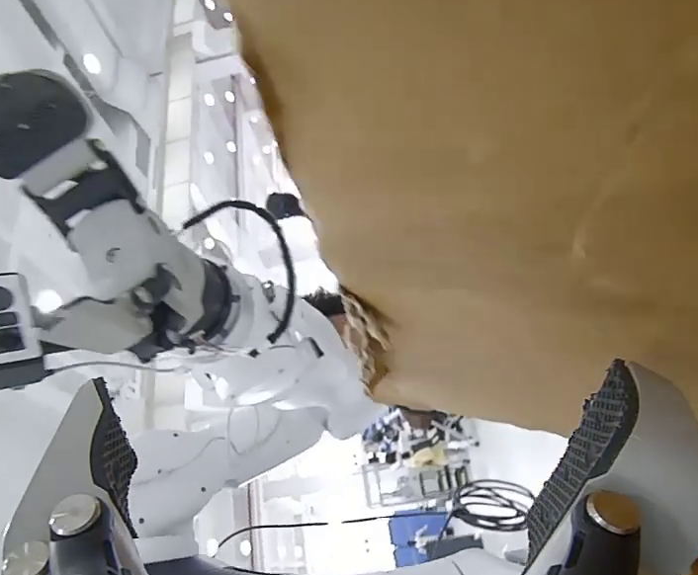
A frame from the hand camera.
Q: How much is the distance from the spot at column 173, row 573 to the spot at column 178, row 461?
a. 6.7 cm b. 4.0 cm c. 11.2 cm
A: c
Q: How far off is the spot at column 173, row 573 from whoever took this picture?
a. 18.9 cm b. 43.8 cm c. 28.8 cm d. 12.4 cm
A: b
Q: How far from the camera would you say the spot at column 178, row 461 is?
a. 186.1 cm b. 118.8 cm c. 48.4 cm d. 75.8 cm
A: c
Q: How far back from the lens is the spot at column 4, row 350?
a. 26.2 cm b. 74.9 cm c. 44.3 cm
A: a
